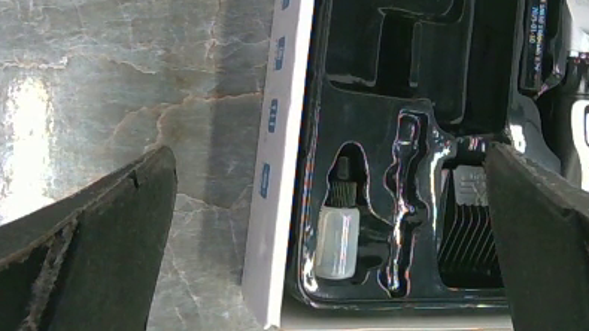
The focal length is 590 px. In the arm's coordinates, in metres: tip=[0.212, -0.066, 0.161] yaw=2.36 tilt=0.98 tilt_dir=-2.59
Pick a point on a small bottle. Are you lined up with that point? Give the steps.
Small bottle: at (339, 219)
Going straight down, the gripper lands at: (230, 143)
Offset right in the image ≈ 0.039 m
Offset up in the image ≈ -0.033 m
Image right, in the arm's axes = (cos(yaw), sin(yaw)) = (cos(2.36), sin(2.36)) = (-0.710, 0.704)
Image up, in the arm's axes = (-sin(yaw), cos(yaw)) = (-0.704, -0.710)
Move = offset right × image right + offset up × image up = 0.039 × (-0.710, 0.704) + (-0.033) × (-0.704, -0.710) = (-0.004, 0.051) m
Target = tip + move = (0.212, -0.066) + (-0.004, 0.051) = (0.208, -0.015) m
Distance to move = √((-0.004)² + 0.051²) = 0.051 m
Lined up (within 0.02 m)? 0.051 ≥ 0.02, so no
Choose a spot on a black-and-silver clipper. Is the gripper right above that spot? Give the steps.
Black-and-silver clipper: at (582, 108)
Going straight down, the gripper lands at: (230, 143)
Offset right in the image ≈ 0.179 m
Offset up in the image ≈ 0.017 m
Image right, in the arm's axes = (cos(yaw), sin(yaw)) = (cos(2.36), sin(2.36)) = (-0.710, 0.704)
Image up, in the arm's axes = (-sin(yaw), cos(yaw)) = (-0.704, -0.710)
Move = offset right × image right + offset up × image up = 0.179 × (-0.710, 0.704) + 0.017 × (-0.704, -0.710) = (-0.139, 0.114) m
Target = tip + move = (0.212, -0.066) + (-0.139, 0.114) = (0.073, 0.048) m
Distance to move = √((-0.139)² + 0.114²) = 0.180 m
Lined up (within 0.02 m)? 0.180 ≥ 0.02, so no
